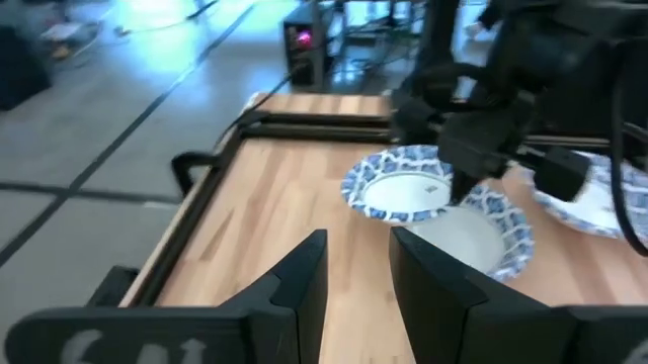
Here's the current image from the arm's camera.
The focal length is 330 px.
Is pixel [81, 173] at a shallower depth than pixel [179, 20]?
Yes.
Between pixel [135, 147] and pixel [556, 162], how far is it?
Around 2.4m.
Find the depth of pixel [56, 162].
Around 2.1m.
